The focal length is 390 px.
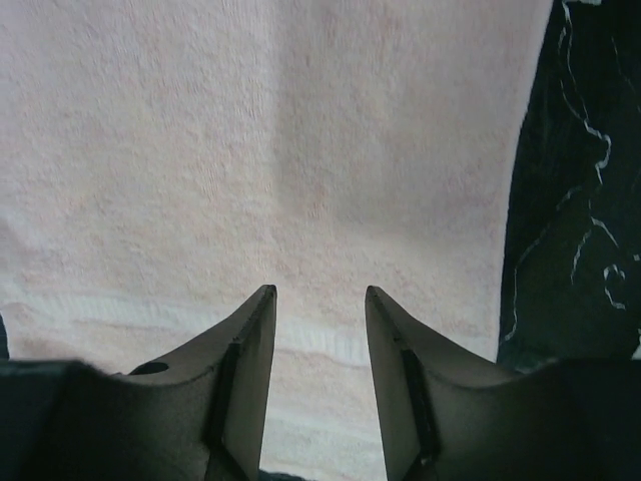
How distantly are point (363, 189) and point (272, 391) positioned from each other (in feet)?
0.49

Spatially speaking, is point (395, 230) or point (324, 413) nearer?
point (395, 230)

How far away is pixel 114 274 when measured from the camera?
0.24 meters

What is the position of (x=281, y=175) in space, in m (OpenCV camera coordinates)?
(-0.020, -0.033, 0.187)

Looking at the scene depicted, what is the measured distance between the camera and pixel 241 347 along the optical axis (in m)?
0.09

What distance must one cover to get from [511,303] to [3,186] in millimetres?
291

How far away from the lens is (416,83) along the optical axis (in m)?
0.16

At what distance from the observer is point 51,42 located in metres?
0.18

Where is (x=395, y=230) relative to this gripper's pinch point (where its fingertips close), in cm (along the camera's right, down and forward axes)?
(3.5, -2.6, 3.7)

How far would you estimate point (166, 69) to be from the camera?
0.580ft

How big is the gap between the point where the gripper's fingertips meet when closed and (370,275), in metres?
0.06

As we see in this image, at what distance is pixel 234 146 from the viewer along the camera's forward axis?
0.19 meters

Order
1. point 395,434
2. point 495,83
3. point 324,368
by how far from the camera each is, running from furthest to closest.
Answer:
point 324,368 → point 495,83 → point 395,434

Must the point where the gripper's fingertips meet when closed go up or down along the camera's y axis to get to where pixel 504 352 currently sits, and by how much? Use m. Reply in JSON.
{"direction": "down", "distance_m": 0.036}

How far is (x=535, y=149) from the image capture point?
0.16 meters

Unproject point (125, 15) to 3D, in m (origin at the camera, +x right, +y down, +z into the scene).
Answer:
(-0.087, -0.101, 0.170)

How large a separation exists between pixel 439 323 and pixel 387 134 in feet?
0.33

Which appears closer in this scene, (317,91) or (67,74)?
(317,91)

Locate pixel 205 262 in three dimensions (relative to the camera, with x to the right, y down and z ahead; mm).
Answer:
(-67, 10, 220)

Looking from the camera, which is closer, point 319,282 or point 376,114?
point 376,114

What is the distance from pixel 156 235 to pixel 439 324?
0.16m

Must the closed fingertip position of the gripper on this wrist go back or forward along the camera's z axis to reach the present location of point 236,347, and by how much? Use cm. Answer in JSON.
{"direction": "back", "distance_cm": 6.1}

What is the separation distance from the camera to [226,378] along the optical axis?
0.07m

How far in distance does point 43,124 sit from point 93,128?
3.1 cm

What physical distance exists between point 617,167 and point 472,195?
0.179 feet

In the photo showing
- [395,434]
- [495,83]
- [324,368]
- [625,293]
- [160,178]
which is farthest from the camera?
[324,368]

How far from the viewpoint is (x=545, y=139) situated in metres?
0.15
